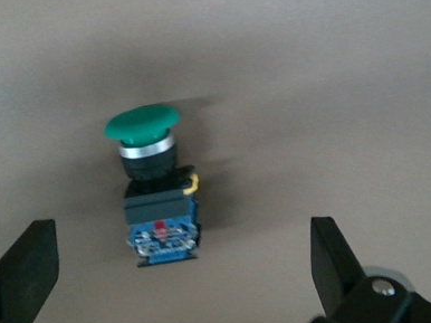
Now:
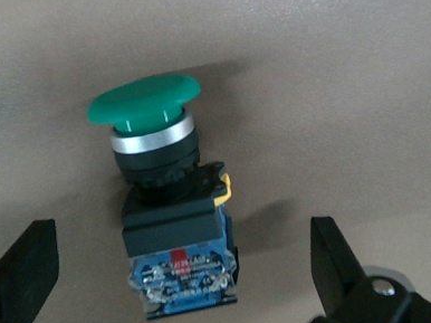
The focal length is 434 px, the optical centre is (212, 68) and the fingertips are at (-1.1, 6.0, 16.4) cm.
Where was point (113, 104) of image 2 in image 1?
[121, 126]
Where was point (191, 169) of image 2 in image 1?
[170, 169]
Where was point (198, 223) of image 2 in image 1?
[173, 205]
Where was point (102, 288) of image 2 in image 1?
[107, 247]
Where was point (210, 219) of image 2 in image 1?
[181, 203]
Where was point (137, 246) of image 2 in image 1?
[133, 218]
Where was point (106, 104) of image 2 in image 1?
[116, 126]
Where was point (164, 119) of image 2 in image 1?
[154, 137]
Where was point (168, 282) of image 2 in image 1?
[152, 242]
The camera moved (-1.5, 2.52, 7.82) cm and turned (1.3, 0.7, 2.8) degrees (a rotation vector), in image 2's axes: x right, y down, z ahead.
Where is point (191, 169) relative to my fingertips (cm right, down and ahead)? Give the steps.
Match in image 1: (170, 169)
Lens distortion: small
Without the rotation = (170, 169) rotated by (-1.3, -0.7, -2.8) degrees = (170, 182)
Parallax in x = 170 - 191 = -21 px
Pixels from centre = 170 - 212 = -42 px
Depth = (focal length * move right - pixels from centre * move ahead) / parallax = (434 * (-1.5) - (-42) * 7.82) / (-21) = (-651 - (-328.44)) / (-21) = -322.56 / (-21) = 15.4 cm
Right of the camera = (x - centre x) * depth / focal length = (191 - 212) * 15.4 / 434 = -0.7 cm
Down from the camera = (y - centre y) * depth / focal length = (169 - 68) * 15.4 / 434 = 3.6 cm
Offset = (right, down, depth) - fingertips = (-0.7, 3.6, 15.4) - (-1.1, 6.0, 16.4) = (0.4, -2.4, -1.0) cm
Is that point where the fingertips would close? no
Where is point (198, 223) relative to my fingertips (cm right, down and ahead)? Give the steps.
Match in image 1: (173, 205)
Lens distortion: small
Without the rotation = (173, 205) rotated by (-1.3, -0.7, -2.8) degrees = (174, 218)
Parallax in x = 174 - 198 = -24 px
Pixels from centre = 174 - 212 = -38 px
Depth = (focal length * move right - pixels from centre * move ahead) / parallax = (434 * (-1.5) - (-38) * 7.82) / (-24) = (-651 - (-297.16)) / (-24) = -353.84 / (-24) = 14.7 cm
Right of the camera = (x - centre x) * depth / focal length = (198 - 212) * 14.7 / 434 = -0.5 cm
Down from the camera = (y - centre y) * depth / focal length = (223 - 68) * 14.7 / 434 = 5.2 cm
Offset = (right, down, depth) - fingertips = (-0.5, 5.2, 14.7) - (-1.1, 6.0, 16.4) = (0.6, -0.8, -1.7) cm
Is that point where the fingertips would close? yes
